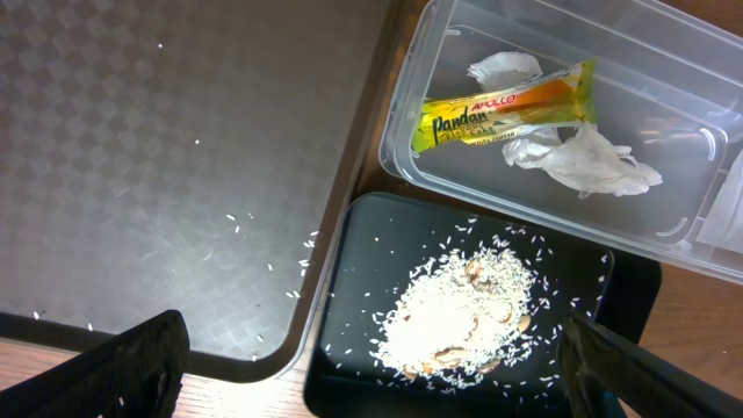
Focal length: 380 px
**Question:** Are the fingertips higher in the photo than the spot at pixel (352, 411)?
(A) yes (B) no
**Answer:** (A)

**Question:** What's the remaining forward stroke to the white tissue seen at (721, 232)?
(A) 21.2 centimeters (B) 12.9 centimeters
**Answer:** (A)

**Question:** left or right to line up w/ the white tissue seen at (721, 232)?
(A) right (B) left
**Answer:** (A)

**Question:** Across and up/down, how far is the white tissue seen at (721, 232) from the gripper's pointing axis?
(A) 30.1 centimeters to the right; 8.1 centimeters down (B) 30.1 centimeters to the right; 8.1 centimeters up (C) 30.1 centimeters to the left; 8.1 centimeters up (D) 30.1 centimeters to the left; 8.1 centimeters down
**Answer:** (A)

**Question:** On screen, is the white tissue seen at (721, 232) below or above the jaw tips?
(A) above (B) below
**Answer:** (A)

